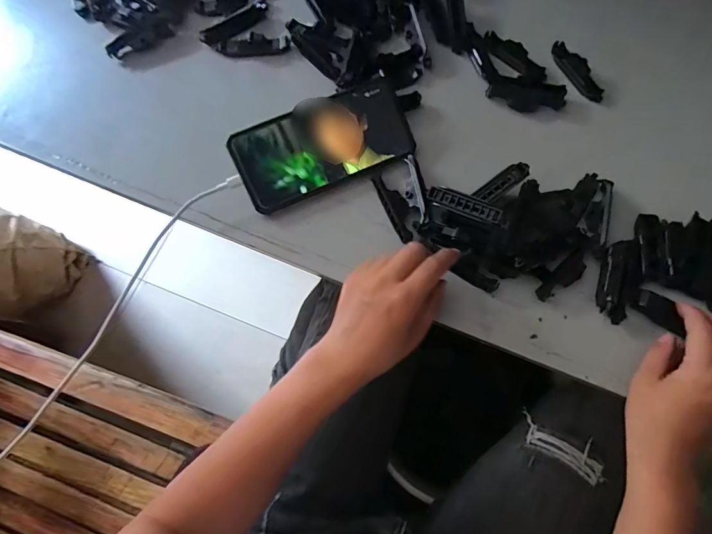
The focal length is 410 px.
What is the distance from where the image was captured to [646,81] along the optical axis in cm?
40.4

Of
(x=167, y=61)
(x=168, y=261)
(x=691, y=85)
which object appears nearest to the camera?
(x=691, y=85)

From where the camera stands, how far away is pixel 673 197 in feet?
1.203

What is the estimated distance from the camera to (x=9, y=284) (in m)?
0.970

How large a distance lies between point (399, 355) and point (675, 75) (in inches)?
16.43

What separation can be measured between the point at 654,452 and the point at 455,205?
0.253m

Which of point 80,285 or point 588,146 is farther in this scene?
point 80,285

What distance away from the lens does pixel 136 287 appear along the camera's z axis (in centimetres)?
108.1

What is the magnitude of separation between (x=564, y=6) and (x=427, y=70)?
181 millimetres

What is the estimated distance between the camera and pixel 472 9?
1.476 feet

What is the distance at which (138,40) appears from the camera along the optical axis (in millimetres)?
488

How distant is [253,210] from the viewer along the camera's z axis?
1.357 ft

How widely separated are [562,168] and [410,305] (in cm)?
21.5

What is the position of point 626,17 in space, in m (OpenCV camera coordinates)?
(0.303, -0.280, 0.427)

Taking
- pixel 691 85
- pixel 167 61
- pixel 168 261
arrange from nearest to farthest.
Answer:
pixel 691 85, pixel 167 61, pixel 168 261

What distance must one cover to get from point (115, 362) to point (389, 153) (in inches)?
34.13

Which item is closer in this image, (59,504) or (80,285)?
(59,504)

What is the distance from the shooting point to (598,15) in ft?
1.427

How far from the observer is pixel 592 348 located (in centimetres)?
34.4

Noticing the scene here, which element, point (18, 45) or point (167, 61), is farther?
point (18, 45)

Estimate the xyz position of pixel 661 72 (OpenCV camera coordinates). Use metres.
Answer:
(0.327, -0.209, 0.404)

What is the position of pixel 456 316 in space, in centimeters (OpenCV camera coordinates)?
(9.1, 4.4, 35.8)

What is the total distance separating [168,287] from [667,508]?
1.108 meters
